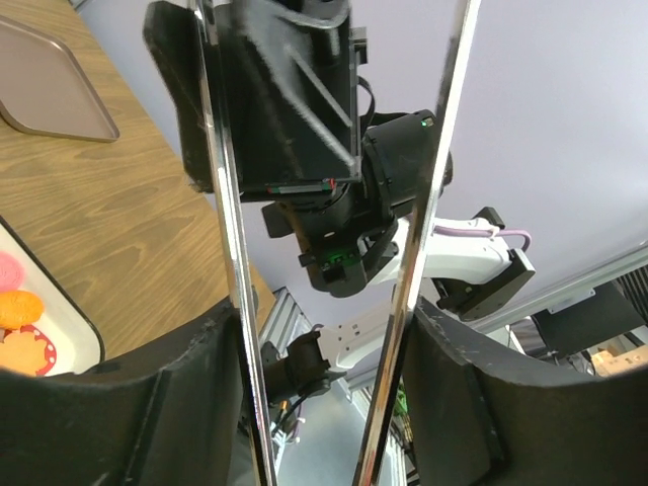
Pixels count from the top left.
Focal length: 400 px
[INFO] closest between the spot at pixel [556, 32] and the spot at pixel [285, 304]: The spot at pixel [556, 32]
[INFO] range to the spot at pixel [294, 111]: 4.8 inches
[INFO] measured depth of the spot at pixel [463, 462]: 2.9 inches
